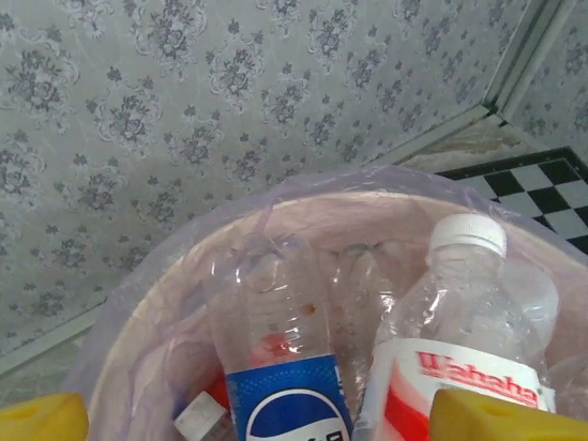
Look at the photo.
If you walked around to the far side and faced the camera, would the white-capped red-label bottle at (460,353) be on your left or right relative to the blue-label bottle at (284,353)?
Left.

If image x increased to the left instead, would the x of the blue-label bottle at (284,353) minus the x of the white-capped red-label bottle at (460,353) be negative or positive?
Positive.

